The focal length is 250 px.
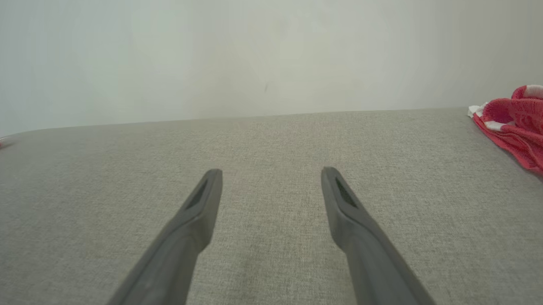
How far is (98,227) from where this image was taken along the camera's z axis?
0.184 metres

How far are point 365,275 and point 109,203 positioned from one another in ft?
0.710

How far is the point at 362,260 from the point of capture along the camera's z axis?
67 mm

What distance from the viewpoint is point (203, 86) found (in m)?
0.537

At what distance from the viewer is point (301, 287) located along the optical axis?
0.419ft

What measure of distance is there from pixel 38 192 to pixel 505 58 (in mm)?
683

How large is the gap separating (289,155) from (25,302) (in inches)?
8.50

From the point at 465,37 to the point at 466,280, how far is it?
45.0 centimetres

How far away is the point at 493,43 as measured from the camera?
40.0 centimetres

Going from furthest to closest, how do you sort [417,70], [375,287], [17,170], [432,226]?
[417,70] → [17,170] → [432,226] → [375,287]

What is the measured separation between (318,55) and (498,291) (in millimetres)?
436

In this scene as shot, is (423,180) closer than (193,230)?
No

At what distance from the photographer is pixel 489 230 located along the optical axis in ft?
0.469

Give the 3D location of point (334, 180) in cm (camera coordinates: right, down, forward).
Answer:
(2.5, 1.1, 9.8)

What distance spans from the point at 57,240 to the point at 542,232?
328mm

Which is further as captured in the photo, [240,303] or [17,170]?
[17,170]

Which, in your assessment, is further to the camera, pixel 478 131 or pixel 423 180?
pixel 478 131

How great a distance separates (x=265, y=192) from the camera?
0.197 m

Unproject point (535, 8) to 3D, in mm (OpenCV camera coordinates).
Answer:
(422, -231, 366)

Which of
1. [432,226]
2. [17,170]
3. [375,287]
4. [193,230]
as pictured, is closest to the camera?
[375,287]

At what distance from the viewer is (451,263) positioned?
0.128m

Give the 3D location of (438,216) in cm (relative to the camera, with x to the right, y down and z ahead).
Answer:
(11.2, 4.2, 15.7)

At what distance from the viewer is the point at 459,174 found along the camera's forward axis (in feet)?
0.625
